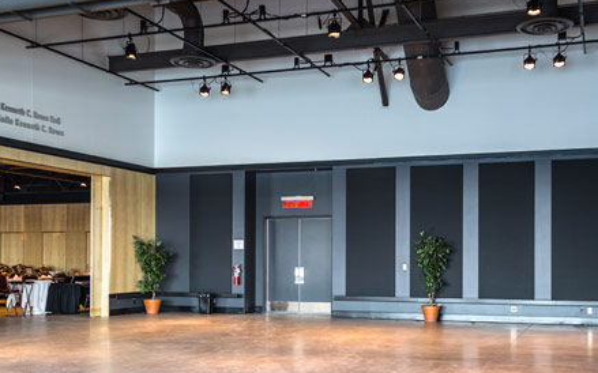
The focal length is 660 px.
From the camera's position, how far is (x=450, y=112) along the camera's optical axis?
14382mm

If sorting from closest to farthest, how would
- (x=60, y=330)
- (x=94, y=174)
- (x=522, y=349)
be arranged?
(x=522, y=349) → (x=60, y=330) → (x=94, y=174)

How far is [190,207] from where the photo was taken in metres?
16.8

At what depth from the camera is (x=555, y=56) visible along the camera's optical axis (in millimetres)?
12385

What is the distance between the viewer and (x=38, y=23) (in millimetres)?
13878

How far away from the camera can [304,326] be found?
1315 centimetres

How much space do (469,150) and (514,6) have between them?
119 inches

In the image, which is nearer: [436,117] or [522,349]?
[522,349]

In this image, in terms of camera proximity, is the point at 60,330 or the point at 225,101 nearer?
the point at 60,330

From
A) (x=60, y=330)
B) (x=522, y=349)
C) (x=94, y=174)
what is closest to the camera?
(x=522, y=349)

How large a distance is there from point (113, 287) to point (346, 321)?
5.56 m

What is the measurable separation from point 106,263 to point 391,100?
295 inches

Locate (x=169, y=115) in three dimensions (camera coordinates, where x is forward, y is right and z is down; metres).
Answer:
(17.10, -3.23, -1.76)

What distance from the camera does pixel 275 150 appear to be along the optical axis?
16.0 meters

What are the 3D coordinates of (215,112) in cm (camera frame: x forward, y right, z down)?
(1662, -201, -179)

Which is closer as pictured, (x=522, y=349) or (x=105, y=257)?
(x=522, y=349)

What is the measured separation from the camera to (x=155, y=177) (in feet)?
56.5

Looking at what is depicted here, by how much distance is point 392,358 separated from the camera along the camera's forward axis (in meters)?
8.68

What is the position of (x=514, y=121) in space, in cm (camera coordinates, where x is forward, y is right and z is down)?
(1383, 452, -135)

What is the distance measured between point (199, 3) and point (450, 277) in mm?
8606

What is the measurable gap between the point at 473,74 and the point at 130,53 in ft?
23.2

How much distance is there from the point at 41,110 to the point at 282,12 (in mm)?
5568

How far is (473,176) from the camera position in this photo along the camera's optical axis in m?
14.1
